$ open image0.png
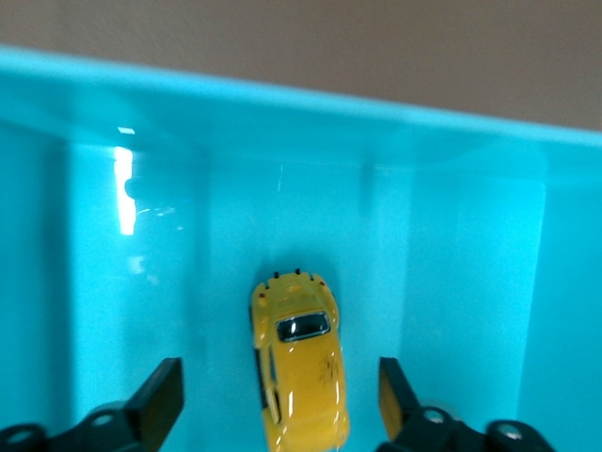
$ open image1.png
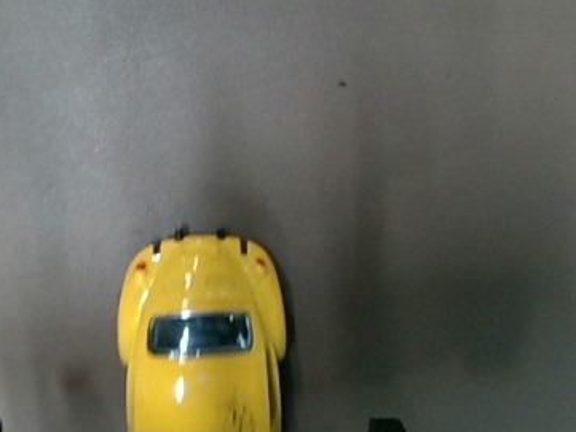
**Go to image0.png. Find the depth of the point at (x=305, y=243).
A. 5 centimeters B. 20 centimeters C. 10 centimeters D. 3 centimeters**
B. 20 centimeters

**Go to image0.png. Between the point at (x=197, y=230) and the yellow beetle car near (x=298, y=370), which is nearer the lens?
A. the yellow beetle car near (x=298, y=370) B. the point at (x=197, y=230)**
A. the yellow beetle car near (x=298, y=370)

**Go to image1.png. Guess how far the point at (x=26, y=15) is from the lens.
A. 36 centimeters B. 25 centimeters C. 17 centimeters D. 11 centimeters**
C. 17 centimeters

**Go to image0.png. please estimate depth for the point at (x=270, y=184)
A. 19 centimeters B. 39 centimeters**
A. 19 centimeters

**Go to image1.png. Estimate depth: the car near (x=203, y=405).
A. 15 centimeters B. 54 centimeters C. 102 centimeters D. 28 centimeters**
A. 15 centimeters

